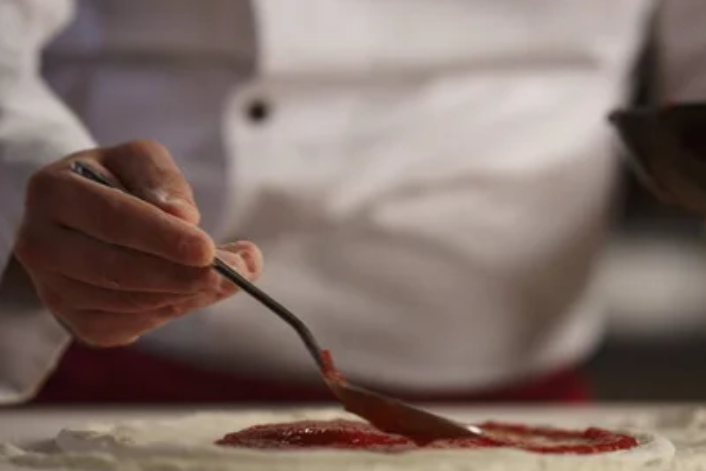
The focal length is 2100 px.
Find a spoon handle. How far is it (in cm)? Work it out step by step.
Pixel: (229, 275)
Opposite edges: (76, 160), (322, 361)
Span in the image = √((322 - 76)² + (361 - 160)²) = 318 px
True span ≈ 13.8 cm
Distance = focal length · true span / span in the image = 2100 · 13.8 / 318 = 91.1 cm
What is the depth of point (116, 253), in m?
0.90
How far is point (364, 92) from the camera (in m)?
1.27
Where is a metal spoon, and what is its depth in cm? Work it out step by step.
Pixel: (336, 384)
Opposite edges: (72, 162), (473, 436)
Span in the image = √((473 - 72)² + (436 - 162)²) = 486 px
True span ≈ 21.2 cm
Distance = focal length · true span / span in the image = 2100 · 21.2 / 486 = 91.6 cm
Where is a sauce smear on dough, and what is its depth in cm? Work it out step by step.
Pixel: (397, 445)
Opposite edges: (222, 438), (636, 442)
Span in the image = √((636 - 222)² + (442 - 438)²) = 414 px
True span ≈ 18.0 cm
Distance = focal length · true span / span in the image = 2100 · 18.0 / 414 = 91.3 cm
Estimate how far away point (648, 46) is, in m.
1.48
